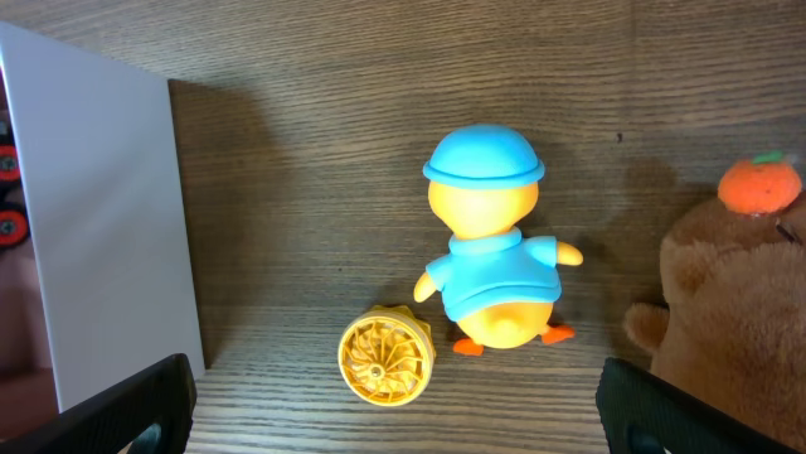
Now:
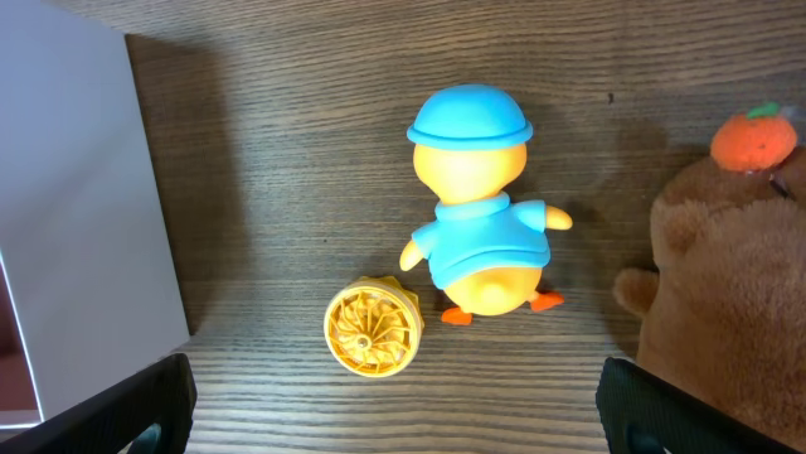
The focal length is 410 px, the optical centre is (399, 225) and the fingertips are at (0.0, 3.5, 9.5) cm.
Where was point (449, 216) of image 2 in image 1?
[463, 251]
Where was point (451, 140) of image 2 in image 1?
[466, 179]
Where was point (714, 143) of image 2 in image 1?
[721, 186]
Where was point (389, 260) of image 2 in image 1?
[403, 290]
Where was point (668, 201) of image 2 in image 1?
[677, 240]
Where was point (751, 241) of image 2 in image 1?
[759, 284]
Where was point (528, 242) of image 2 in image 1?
[539, 278]
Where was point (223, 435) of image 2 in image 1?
out of view
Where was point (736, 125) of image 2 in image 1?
[741, 170]
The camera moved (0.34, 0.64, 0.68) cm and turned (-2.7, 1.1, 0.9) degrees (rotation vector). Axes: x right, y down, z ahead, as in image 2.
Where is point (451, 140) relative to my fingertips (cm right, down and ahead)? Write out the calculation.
Match in image 1: (466, 179)
Lens distortion: small
Corrected for the turn = (466, 179) rotated by (2.7, -1.1, -0.9) degrees = (457, 158)
Parallax in y = 158 - 140 = 18 px
Pixels from centre = 158 - 225 = -67 px
Depth = (focal length × move down - pixels from centre × move ahead) / parallax = (410 × 0.64 - (-67) × 0.68) / 18 = (262.4 - (-45.56)) / 18 = 307.96 / 18 = 17.1 cm
Right of the camera = (x - centre x) × depth / focal length = (451 - 399) × 17.1 / 410 = 2.2 cm
Down from the camera = (y - centre y) × depth / focal length = (140 - 225) × 17.1 / 410 = -3.5 cm
Offset = (right, down, depth) - fingertips = (2.2, -3.5, 17.1) - (0.0, 3.5, 9.5) = (2.2, -7.0, 7.6) cm
Between the fingers? no
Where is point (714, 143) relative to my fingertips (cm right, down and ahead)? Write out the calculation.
Match in image 1: (721, 186)
Lens distortion: small, but the shift is too small to rely on once the turn is undone
Estimated depth ≈ 15.6 cm
Right of the camera ≈ 12.2 cm
Down from the camera ≈ -3.2 cm
Offset = (right, down, depth) - fingertips = (12.2, -3.2, 15.6) - (0.0, 3.5, 9.5) = (12.2, -6.7, 6.1) cm
Between the fingers? no
